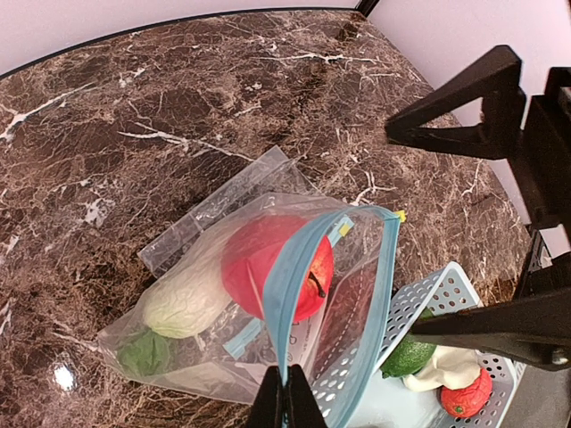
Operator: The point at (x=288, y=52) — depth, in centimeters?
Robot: 44.8 centimeters.
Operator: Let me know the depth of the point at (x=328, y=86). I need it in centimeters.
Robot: 44.6 centimeters.
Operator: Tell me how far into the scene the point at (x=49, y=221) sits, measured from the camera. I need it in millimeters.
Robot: 233 millimeters.
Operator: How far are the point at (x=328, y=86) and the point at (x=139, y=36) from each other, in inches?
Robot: 11.6 inches.
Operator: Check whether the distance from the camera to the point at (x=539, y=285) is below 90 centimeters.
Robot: Yes.
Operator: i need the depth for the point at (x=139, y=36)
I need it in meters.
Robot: 0.353 meters.
